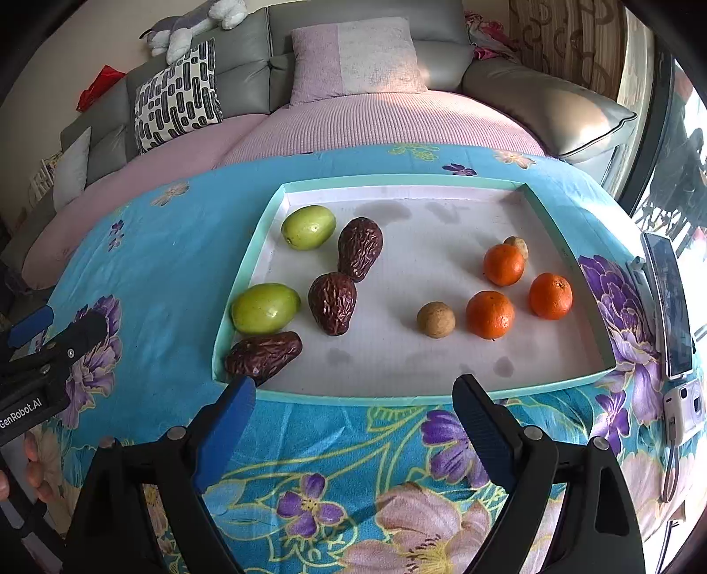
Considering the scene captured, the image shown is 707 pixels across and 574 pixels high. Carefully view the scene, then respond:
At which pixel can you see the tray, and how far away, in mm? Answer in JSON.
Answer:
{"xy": [545, 243], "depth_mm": 225}

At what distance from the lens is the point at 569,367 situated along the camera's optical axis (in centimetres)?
15.9

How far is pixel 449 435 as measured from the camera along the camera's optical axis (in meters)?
0.15

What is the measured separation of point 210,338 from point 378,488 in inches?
6.99

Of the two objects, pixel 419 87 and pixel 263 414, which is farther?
pixel 419 87

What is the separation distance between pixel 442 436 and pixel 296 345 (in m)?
0.12

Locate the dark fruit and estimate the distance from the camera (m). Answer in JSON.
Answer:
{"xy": [263, 352], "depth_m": 0.169}

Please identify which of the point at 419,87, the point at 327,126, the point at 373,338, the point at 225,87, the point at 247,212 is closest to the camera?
the point at 373,338

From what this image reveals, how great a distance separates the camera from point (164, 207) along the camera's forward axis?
0.37 metres

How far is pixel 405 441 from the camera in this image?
5.94 inches

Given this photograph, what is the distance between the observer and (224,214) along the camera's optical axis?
0.32m

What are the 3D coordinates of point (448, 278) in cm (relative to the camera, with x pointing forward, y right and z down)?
(21.8, 8.2, -2.1)

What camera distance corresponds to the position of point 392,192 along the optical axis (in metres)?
0.29

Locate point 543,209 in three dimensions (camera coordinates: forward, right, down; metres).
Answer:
(0.226, 0.206, -0.102)

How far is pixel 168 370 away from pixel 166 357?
14 millimetres

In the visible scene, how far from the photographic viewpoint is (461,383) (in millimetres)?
97

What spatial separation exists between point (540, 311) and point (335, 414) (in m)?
0.17

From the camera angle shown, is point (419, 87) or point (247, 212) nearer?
point (247, 212)

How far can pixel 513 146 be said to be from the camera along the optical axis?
414 mm
